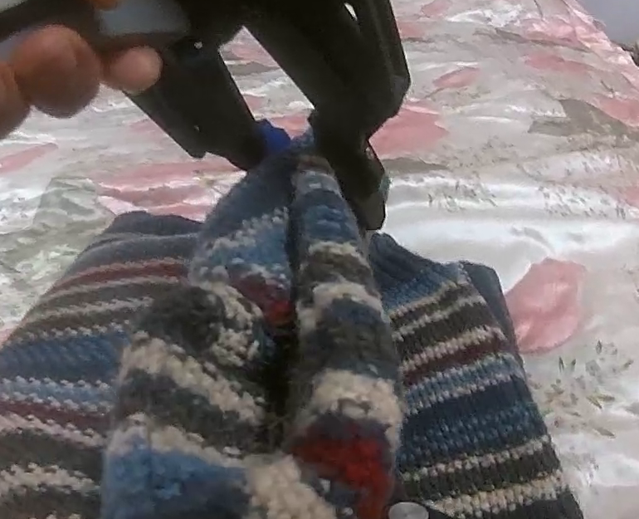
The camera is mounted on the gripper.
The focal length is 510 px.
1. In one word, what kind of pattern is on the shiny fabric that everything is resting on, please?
Floral
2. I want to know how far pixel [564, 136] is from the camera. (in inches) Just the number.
20.6
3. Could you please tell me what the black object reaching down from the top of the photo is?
It is a black gripper with two jaws.
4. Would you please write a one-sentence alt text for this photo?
A black gripper pinches a striped knit garment above a shiny, flower-patterned cloth.
